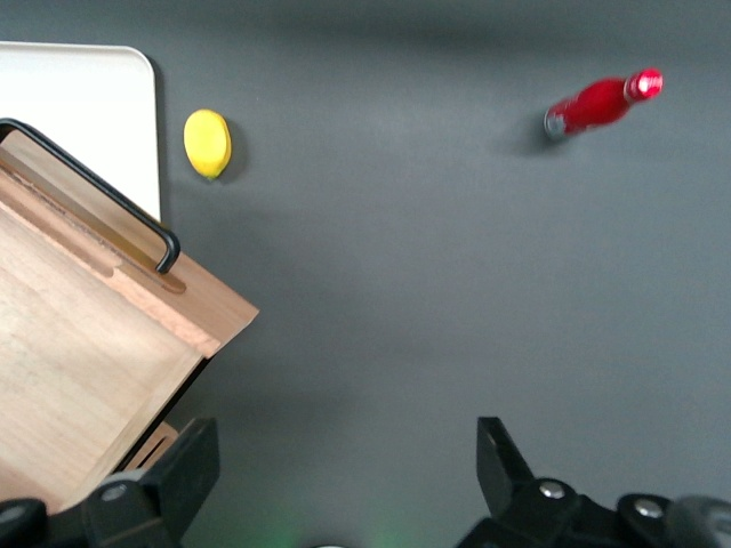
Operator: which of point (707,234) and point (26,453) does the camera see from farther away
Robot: point (707,234)
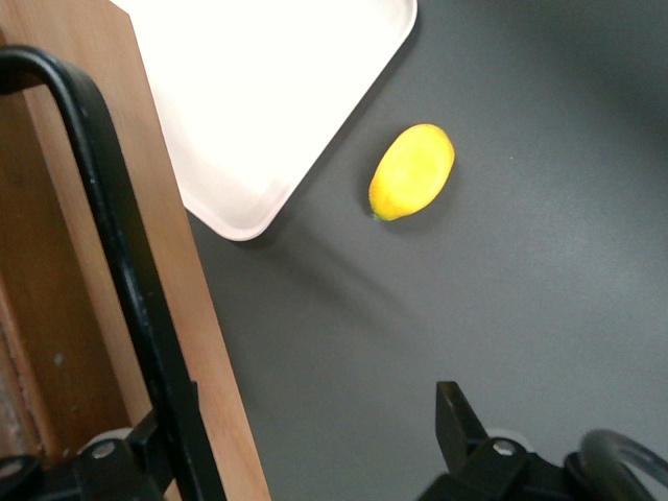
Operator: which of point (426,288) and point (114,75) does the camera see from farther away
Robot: point (426,288)
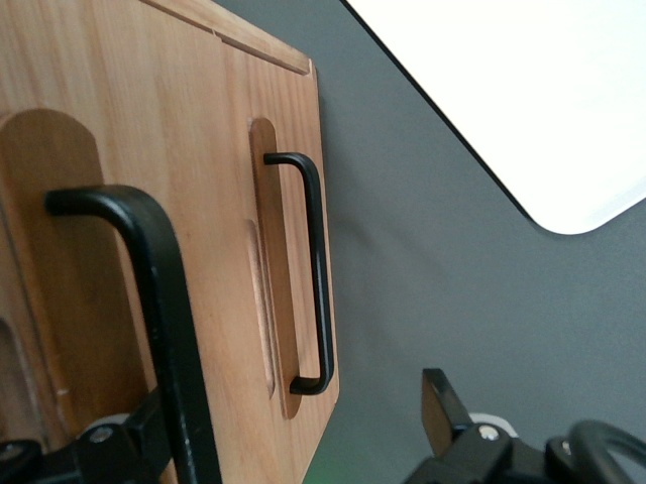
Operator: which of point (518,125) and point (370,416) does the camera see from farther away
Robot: point (370,416)
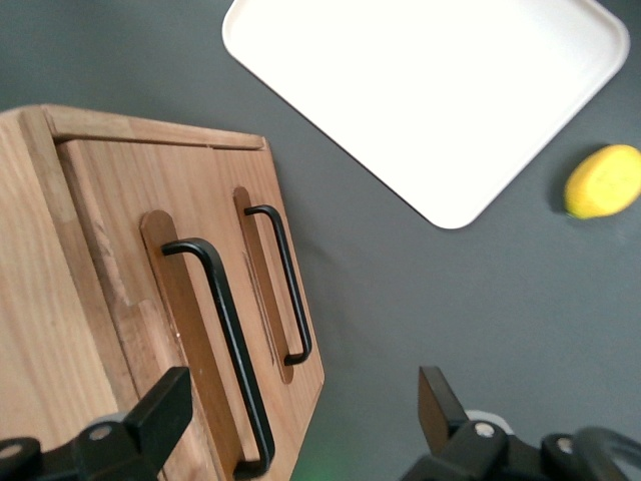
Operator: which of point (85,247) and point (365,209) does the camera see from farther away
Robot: point (365,209)
